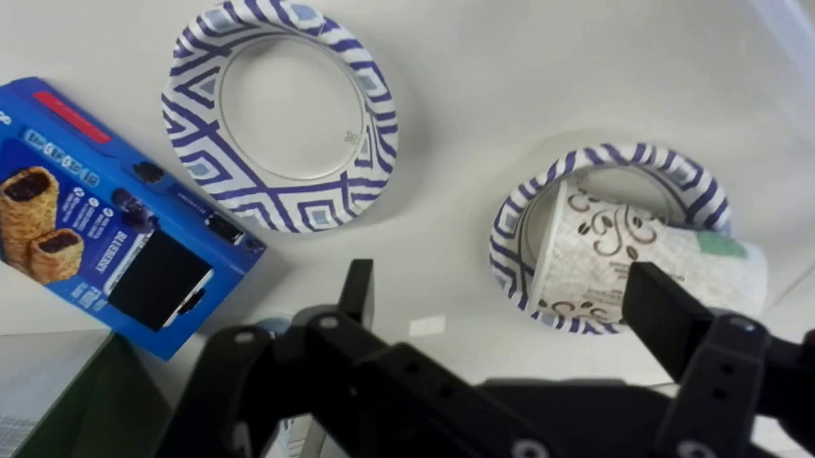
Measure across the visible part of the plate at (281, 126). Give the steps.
Actual span: about 14.6 cm
Edges: (166, 85), (397, 146)
Span in pixels = sqrt((397 - 166)^2 + (146 - 85)^2) = 239 px
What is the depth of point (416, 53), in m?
0.292
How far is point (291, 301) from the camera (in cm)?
41.6
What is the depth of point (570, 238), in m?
0.256
